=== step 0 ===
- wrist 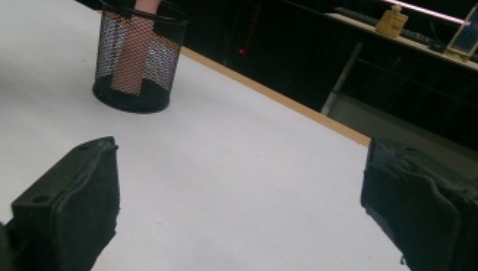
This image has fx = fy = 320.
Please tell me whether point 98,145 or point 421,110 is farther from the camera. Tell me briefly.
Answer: Point 421,110 lies farther out.
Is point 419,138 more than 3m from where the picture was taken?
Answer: no
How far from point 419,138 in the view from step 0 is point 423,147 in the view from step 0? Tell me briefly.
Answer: Roughly 0.05m.
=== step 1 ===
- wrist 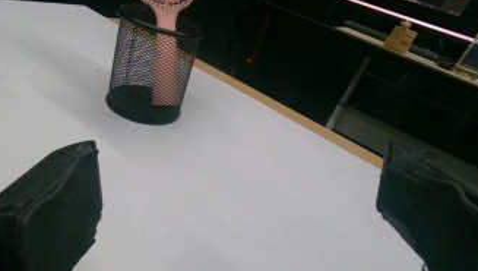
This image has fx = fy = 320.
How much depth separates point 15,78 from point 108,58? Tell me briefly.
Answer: It's 0.13m deeper.
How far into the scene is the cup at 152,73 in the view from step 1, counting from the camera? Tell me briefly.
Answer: The cup at 152,73 in the view from step 1 sits about 0.30m away.
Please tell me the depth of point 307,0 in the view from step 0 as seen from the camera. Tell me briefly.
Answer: Approximately 1.54m.
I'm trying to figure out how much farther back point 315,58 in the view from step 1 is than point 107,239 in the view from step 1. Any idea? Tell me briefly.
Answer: Around 1.51m, I think.
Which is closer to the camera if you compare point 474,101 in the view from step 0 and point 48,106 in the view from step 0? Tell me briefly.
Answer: Point 48,106 in the view from step 0 is closer to the camera.
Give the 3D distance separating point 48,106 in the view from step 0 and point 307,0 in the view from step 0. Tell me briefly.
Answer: Estimated: 1.50m.
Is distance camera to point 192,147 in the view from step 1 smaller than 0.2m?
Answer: no
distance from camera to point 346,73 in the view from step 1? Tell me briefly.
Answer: Roughly 1.66m from the viewpoint.
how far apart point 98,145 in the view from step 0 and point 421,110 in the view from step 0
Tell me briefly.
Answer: It's about 1.76m.
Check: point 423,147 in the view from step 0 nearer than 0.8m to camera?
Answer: no
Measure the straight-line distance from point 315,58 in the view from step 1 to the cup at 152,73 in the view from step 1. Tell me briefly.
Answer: Best guess: 1.52m.
